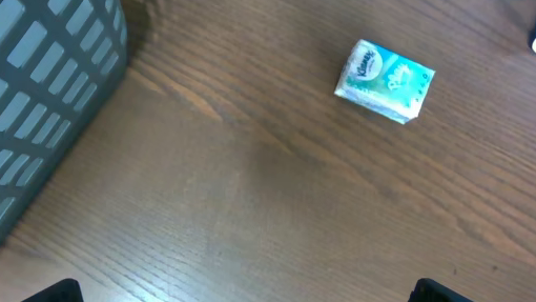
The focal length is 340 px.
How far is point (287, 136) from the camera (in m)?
0.328
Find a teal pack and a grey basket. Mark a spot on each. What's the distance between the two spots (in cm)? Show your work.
Teal pack: at (384, 82), depth ≈ 30.6 cm
Grey basket: at (15, 51), depth ≈ 17.6 cm
Difference across the image ≈ 24.7 cm
Depth difference = 30.6 − 17.6 = 13.0 cm
Total distance = √(difference across the image² + depth difference²) = √(24.7² + 13.0²) = 27.9 cm
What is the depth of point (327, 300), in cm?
30.8
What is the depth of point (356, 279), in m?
0.312
